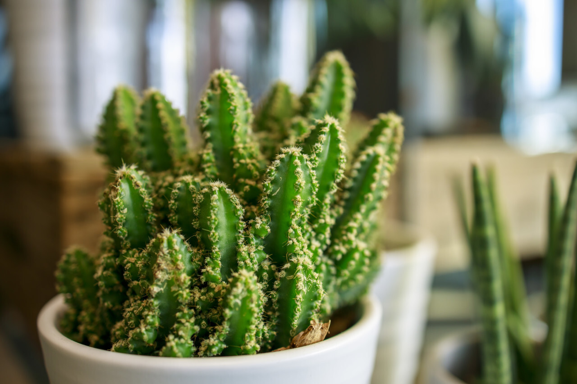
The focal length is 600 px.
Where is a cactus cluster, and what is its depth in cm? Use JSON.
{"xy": [230, 219], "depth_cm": 21.1}
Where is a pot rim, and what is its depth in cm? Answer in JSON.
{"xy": [200, 363], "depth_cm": 18.8}
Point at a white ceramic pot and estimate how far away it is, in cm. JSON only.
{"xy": [239, 369], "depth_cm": 19.1}
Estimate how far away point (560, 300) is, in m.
0.296
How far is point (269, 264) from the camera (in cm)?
21.7
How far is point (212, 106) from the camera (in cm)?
23.2
